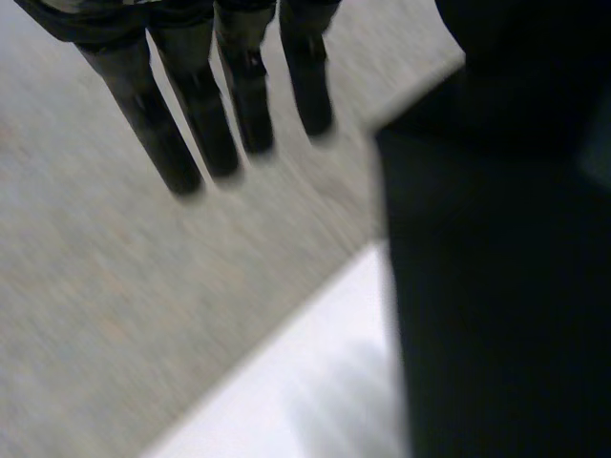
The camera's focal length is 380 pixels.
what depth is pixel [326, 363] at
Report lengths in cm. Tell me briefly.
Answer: The camera sees pixel [326, 363] at a depth of 38.4 centimetres.
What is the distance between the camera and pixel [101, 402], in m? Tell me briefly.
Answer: The distance from the camera to pixel [101, 402] is 0.460 metres.
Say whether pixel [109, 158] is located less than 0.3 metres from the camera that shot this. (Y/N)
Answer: N
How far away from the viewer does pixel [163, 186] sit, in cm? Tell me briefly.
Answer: Pixel [163, 186] lies at roughly 47.7 centimetres from the camera.
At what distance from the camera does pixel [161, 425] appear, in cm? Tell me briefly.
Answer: Pixel [161, 425] sits 48.3 centimetres from the camera.
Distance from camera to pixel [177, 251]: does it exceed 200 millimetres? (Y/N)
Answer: Y
